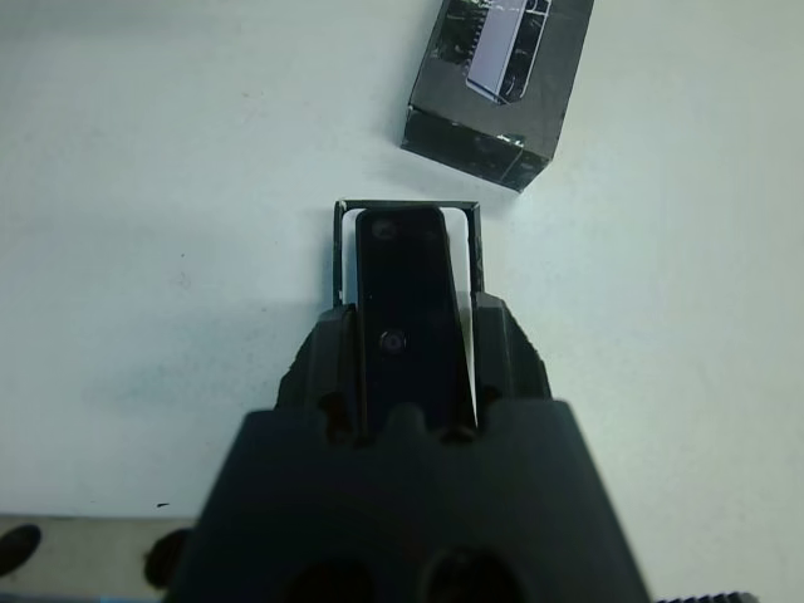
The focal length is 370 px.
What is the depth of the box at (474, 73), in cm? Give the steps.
Real span ~ 5.6 cm
Edges: (424, 60), (568, 99)
Apparent span = sqrt((568 - 424)**2 + (99 - 60)**2) = 149 px
Depth = focal length * real span / apparent span = 370 * 5.6 / 149 = 13.9 cm
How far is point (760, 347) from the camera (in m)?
0.168
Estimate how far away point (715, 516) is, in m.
0.158
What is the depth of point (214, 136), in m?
0.144
